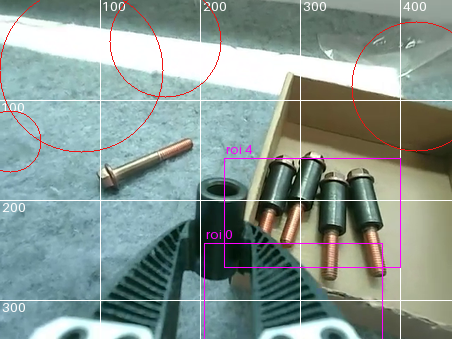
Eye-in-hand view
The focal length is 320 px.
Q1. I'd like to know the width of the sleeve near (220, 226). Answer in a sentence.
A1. The width of the sleeve near (220, 226) is 1.8 centimeters.

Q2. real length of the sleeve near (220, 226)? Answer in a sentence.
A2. The estimate for the length of the sleeve near (220, 226) is 4.0 centimeters.

